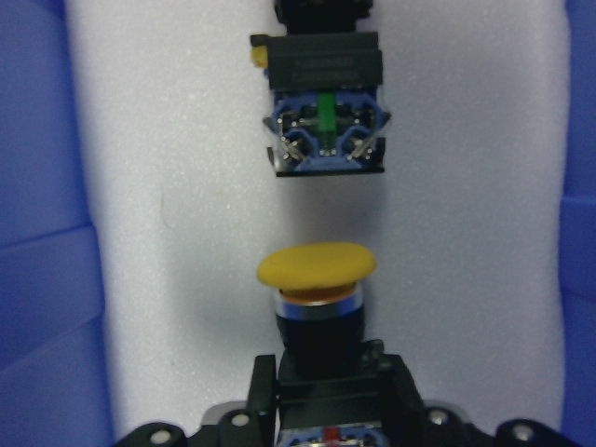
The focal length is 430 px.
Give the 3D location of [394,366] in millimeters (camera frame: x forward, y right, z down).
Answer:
(136, 30, 44)

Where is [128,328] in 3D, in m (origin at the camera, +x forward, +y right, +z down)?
(0.163, -0.065, 0.039)

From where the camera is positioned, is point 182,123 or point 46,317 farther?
point 182,123

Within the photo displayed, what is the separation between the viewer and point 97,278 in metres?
0.158

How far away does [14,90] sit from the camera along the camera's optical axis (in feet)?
0.406

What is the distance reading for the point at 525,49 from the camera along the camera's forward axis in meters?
0.149

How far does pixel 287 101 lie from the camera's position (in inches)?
4.87

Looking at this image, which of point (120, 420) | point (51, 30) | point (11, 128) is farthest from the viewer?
point (120, 420)

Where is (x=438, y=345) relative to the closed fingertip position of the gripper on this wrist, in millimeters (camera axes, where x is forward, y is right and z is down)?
(2, 39, -12)

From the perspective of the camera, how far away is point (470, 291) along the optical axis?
16.0cm

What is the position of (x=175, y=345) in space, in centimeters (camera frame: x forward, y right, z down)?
(16.4, -4.7, 4.6)

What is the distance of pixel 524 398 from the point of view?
0.538 feet

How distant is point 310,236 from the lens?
159 mm

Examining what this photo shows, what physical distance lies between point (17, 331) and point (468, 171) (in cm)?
15.0

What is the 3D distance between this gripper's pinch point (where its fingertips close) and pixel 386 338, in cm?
2.5

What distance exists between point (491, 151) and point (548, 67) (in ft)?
0.111

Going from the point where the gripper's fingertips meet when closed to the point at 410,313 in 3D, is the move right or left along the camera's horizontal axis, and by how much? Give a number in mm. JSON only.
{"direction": "right", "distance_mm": 29}

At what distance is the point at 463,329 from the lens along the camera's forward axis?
0.162 meters

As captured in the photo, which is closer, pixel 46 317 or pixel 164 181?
pixel 46 317

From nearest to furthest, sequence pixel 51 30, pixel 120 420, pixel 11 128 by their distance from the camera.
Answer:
pixel 11 128 → pixel 51 30 → pixel 120 420

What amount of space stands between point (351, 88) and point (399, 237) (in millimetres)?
60

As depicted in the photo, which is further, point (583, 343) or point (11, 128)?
point (583, 343)

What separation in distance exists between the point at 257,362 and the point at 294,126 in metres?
0.076

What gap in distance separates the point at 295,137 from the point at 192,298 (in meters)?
0.075

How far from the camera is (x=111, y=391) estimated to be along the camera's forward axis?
6.51 inches
